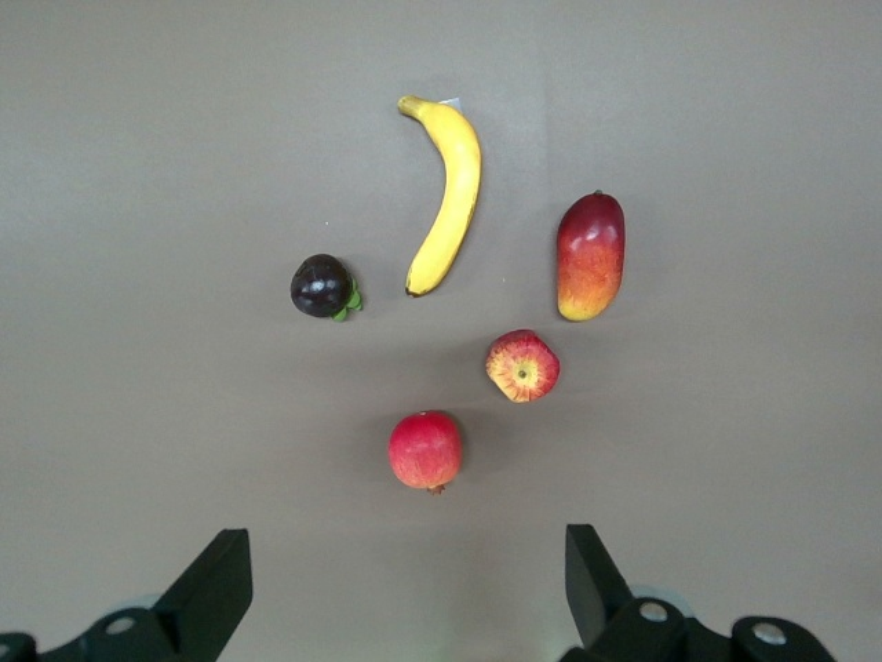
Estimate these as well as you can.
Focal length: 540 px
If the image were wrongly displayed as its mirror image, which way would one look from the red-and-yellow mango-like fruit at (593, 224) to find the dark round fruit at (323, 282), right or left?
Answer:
right
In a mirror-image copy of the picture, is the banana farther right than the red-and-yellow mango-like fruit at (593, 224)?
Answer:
yes
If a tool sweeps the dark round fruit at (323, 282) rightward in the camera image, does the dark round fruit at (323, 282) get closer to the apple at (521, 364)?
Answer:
yes
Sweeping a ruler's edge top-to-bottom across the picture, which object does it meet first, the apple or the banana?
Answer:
the banana
